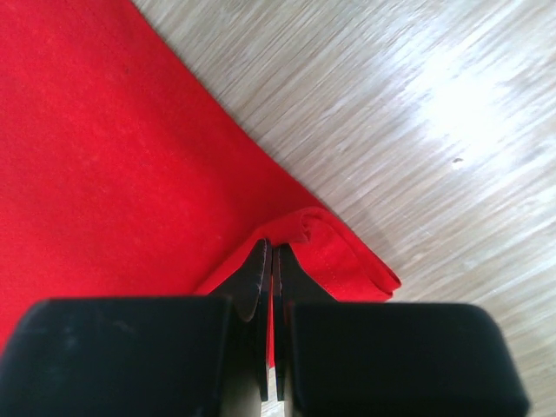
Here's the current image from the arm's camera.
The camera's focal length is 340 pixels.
1. How far does the spot at pixel (x=329, y=232) lie from the point of view of this shot? Give it in inches. Leave out the unit.
6.9
2. the spot at pixel (x=73, y=294) vs the spot at pixel (x=82, y=166), which is further away
spot at pixel (x=73, y=294)
3. Distance, the spot at pixel (x=329, y=232) to the spot at pixel (x=455, y=290)? Give it in inches. Leave out the unit.
3.1
4. 4.2 inches — is the spot at pixel (x=517, y=229) closer than that to the camera?
no
5. How far is the spot at pixel (x=278, y=210) from me, looking through this camera? Give it in inches. Leave out the unit.
7.0
6. Tell me the distance between the spot at pixel (x=73, y=294) and the spot at pixel (x=517, y=229). Give it in inches. Leave out the unit.
10.2
